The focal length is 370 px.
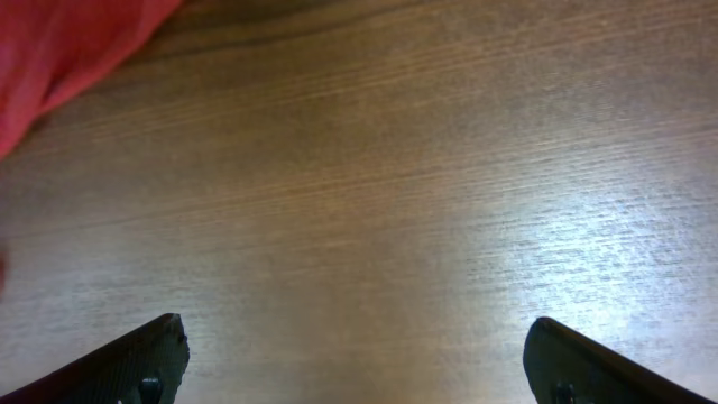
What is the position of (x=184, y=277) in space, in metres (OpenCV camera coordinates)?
(-0.102, 0.046, 0.216)

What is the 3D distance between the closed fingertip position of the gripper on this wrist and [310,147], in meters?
0.11

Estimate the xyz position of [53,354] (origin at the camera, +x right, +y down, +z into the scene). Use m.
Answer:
(-0.207, 0.105, 0.246)

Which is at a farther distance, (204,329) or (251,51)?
(204,329)

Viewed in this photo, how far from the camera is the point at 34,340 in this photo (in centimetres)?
24.4

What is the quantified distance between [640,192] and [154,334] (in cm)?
20.9

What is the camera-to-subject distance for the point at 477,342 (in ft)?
0.70

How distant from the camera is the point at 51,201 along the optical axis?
0.21m

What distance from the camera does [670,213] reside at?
0.18m

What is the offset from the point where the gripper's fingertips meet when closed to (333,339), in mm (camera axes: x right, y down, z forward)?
(-13, 49, 126)

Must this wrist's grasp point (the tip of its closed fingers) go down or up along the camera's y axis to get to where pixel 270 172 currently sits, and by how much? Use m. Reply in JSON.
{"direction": "up", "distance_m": 0.050}

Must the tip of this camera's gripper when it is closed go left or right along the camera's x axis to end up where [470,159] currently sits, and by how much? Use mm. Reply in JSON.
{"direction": "right", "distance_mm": 56}

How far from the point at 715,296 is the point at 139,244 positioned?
31.6 centimetres

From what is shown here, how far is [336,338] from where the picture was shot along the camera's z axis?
0.22 m

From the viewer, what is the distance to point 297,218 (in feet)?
0.64

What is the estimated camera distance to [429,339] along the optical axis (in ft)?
0.70

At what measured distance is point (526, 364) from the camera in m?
0.10

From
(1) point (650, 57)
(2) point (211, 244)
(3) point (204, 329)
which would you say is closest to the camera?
(1) point (650, 57)

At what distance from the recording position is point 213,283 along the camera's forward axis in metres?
0.21

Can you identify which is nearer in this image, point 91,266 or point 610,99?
point 610,99

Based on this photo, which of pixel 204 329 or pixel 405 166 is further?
pixel 204 329

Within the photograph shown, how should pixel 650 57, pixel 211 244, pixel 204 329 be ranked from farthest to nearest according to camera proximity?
pixel 204 329
pixel 211 244
pixel 650 57

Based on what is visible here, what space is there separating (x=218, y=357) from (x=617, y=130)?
25.8 centimetres

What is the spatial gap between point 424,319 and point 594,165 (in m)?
0.12

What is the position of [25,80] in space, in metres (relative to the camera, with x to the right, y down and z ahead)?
(-0.167, -0.061, 0.182)

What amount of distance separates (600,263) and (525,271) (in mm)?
38

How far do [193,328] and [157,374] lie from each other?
0.534 feet
